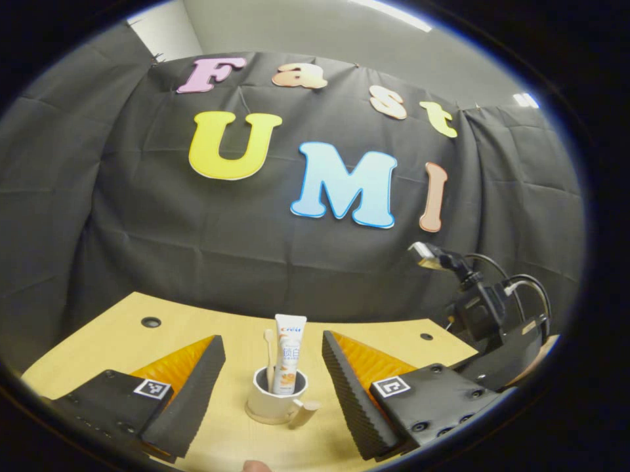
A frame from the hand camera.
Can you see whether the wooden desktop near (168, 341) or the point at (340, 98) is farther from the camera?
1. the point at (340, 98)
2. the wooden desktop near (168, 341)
1.
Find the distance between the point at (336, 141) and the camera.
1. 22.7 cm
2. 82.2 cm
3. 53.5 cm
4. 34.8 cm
2.
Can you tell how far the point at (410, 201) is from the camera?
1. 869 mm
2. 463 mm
1.
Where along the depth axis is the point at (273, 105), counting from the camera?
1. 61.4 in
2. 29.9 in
2.
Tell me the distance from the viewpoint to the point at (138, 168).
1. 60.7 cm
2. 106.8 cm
1.
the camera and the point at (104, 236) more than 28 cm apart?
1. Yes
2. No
1.
